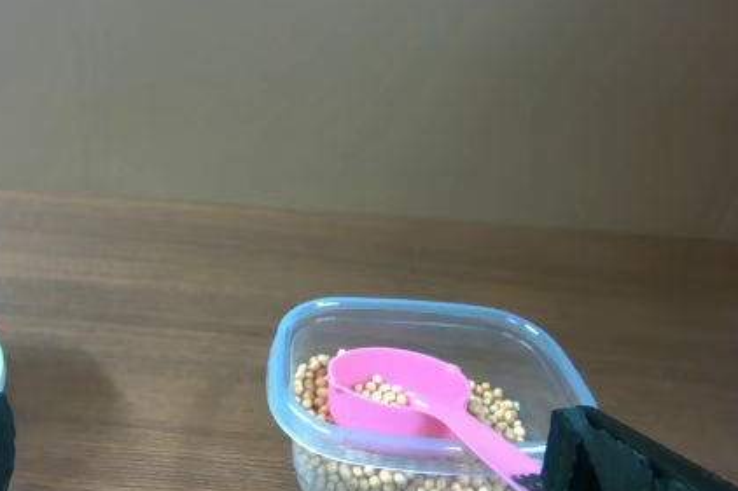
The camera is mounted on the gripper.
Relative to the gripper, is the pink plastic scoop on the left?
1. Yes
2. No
2
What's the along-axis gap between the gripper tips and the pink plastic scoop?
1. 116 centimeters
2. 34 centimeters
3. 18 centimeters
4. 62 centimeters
3
